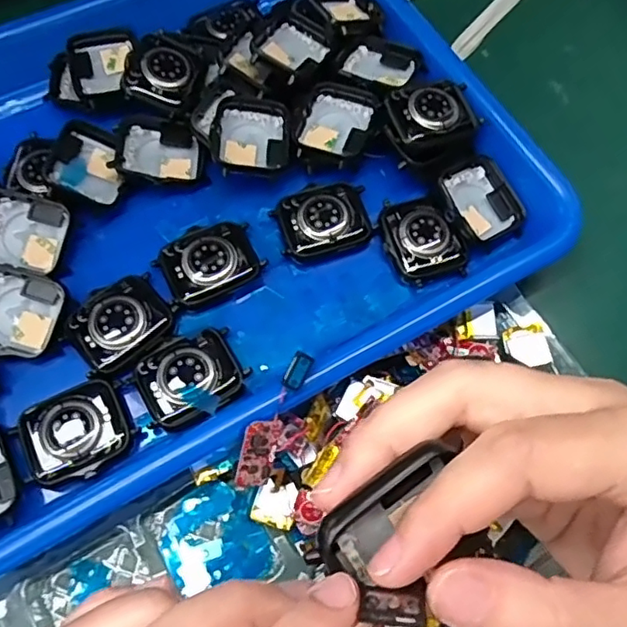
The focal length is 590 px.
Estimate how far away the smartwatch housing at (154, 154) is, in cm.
29.7
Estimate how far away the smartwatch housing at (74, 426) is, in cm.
24.4
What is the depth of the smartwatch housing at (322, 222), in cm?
28.8
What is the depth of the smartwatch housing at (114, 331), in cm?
26.5
